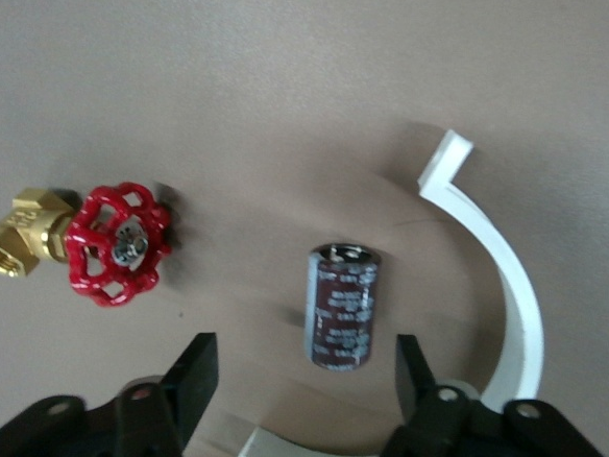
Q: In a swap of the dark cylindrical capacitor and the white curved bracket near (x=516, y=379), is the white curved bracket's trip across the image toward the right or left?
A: Left.
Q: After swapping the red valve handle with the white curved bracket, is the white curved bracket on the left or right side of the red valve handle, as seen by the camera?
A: Left.
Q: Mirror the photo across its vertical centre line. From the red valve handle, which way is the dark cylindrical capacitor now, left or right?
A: Left.
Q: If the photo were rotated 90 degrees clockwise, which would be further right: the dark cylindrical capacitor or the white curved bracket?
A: The dark cylindrical capacitor.
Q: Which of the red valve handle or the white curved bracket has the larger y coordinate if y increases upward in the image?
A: The red valve handle.
